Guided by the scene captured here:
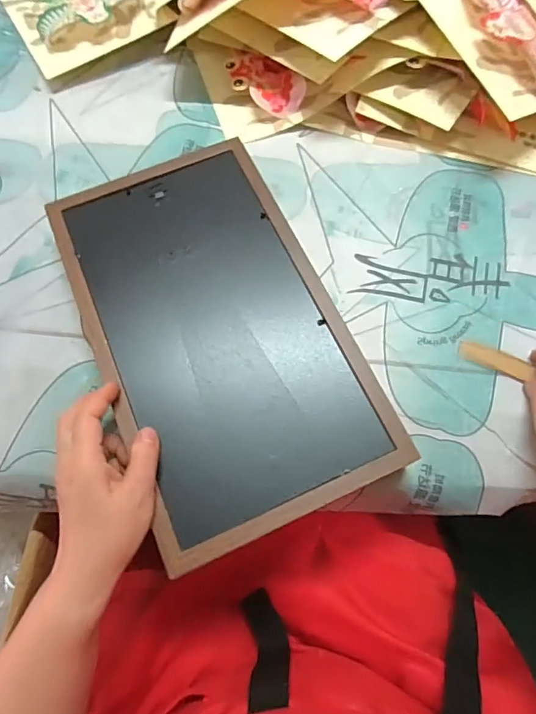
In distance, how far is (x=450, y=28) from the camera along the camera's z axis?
46.2 cm

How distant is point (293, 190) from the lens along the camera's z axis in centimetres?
49.5

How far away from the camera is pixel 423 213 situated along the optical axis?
0.481m

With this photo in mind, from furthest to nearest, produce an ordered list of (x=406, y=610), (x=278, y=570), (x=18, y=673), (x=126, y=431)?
(x=278, y=570) → (x=406, y=610) → (x=126, y=431) → (x=18, y=673)

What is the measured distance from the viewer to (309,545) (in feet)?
1.479

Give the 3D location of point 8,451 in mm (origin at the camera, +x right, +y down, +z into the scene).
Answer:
(-222, 81, 395)

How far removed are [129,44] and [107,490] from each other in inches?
21.14

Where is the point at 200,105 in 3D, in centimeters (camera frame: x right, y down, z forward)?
(-7.9, -29.4, 54.2)

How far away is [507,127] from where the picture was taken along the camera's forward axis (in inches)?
20.07

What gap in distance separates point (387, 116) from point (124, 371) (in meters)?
0.397

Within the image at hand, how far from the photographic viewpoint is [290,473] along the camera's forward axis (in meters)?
0.345

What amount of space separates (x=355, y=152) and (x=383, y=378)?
26.5 centimetres

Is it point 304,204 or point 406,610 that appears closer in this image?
point 406,610

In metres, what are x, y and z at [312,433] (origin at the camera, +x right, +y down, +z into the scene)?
(0.034, 0.059, 0.353)

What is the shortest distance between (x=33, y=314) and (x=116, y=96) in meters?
0.291

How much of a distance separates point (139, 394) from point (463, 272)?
1.072 feet

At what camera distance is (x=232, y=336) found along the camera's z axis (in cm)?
38.5

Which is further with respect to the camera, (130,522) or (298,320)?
(298,320)

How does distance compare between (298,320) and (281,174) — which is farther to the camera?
(281,174)

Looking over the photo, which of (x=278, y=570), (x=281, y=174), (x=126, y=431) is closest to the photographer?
(x=126, y=431)

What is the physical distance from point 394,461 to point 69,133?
493 millimetres

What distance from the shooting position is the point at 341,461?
34.7cm

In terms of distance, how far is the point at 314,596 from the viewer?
1.439ft
